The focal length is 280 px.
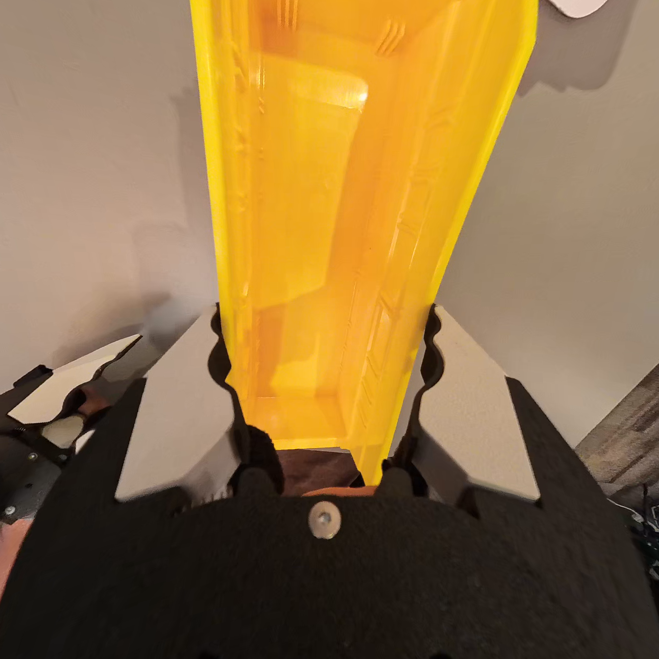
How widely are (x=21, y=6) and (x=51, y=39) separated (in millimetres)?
19

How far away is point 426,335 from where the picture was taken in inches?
4.96

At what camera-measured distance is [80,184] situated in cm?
23.4

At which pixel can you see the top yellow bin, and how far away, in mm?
(338, 214), 197 mm

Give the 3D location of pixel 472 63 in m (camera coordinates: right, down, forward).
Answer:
(0.057, -0.106, 0.111)

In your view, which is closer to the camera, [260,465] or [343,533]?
[343,533]

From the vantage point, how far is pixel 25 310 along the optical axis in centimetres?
27.7

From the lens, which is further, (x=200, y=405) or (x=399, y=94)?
(x=399, y=94)

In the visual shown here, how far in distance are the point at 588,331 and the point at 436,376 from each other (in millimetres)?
448

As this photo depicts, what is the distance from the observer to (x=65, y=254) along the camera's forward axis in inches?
10.14

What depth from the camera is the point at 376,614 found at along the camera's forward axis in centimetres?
4.0

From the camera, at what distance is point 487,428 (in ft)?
0.23

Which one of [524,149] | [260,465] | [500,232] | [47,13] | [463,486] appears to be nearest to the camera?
[463,486]

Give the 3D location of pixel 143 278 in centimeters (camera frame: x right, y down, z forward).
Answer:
(-18.7, -5.2, 27.8)

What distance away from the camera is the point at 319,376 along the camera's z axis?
261 mm

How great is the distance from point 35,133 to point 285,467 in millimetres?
524

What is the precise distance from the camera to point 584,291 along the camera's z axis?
0.36 metres

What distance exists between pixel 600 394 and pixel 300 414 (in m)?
0.53
